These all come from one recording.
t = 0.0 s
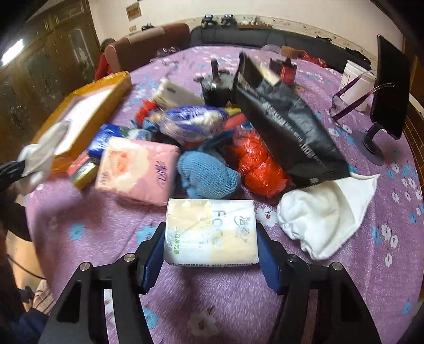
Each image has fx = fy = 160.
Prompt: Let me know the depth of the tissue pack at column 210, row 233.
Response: Roughly 10.7 cm

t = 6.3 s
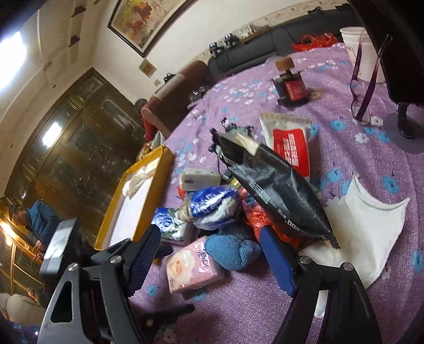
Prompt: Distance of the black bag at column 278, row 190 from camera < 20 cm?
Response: Yes

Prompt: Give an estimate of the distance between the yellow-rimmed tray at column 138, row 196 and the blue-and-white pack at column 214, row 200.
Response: Roughly 36.7 cm

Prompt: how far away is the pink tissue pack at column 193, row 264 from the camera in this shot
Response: Roughly 17.4 cm

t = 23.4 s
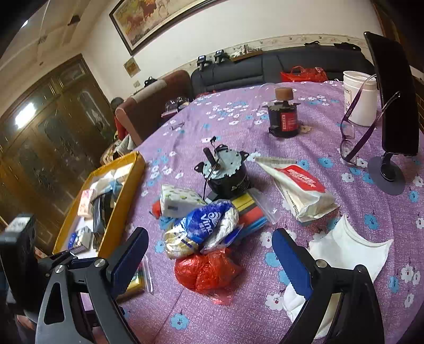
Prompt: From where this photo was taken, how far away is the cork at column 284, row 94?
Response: Roughly 23.6 cm

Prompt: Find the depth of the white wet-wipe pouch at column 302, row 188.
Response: Roughly 15.2 cm

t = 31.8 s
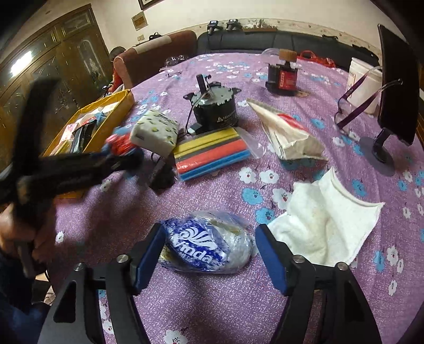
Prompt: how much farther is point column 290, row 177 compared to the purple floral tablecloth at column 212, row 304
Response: Roughly 5.6 cm

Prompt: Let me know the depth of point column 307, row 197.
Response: Roughly 11.8 cm

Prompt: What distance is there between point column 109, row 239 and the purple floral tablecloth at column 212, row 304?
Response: Roughly 13.4 cm

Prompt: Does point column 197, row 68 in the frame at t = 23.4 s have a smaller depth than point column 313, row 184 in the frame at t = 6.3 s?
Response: No

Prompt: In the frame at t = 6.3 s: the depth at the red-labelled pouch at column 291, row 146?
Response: Roughly 16.5 cm

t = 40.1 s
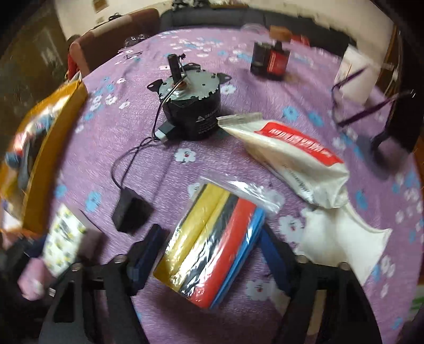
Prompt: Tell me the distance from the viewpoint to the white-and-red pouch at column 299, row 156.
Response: Roughly 10.7 cm

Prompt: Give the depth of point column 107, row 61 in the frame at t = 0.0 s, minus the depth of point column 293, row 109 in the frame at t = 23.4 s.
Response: 69.5 cm

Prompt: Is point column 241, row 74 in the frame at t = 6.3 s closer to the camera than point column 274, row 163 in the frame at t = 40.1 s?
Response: No

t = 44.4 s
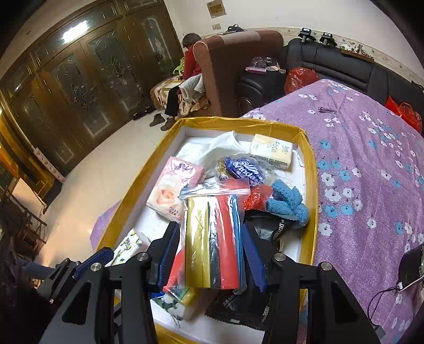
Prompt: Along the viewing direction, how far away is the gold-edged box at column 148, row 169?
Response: Roughly 24.0 cm

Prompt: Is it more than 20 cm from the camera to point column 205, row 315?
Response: No

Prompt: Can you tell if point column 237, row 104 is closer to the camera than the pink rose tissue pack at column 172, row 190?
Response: No

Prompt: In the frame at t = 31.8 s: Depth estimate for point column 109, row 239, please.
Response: Roughly 15.7 cm

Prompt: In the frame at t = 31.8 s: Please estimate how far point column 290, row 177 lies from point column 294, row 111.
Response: Roughly 13.6 cm

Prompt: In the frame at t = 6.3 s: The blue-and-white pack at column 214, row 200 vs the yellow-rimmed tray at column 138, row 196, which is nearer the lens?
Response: The blue-and-white pack

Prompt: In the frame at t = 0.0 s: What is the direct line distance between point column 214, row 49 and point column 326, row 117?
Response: Roughly 56.8 cm

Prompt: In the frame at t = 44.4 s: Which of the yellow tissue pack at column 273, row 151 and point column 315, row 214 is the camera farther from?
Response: The yellow tissue pack at column 273, row 151

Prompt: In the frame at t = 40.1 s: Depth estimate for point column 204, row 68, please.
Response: Roughly 23.9 cm

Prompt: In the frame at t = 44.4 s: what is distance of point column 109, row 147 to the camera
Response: Roughly 218.1 cm

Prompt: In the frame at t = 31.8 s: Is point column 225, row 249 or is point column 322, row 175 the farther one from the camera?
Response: Point column 322, row 175

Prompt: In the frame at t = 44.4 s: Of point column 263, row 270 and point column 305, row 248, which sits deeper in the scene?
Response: Point column 305, row 248

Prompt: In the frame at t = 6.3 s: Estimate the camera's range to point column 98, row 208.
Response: Roughly 267.2 cm

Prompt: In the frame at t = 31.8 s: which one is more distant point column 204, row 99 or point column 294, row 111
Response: Point column 294, row 111

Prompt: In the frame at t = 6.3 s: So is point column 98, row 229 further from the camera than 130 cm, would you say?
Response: Yes

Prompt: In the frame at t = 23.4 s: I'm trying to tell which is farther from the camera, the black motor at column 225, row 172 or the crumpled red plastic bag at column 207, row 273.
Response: The black motor

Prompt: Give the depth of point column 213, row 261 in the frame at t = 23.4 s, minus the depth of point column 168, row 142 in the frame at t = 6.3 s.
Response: -44.0 cm

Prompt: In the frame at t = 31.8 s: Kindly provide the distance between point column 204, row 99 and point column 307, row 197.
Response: Roughly 16.4 cm

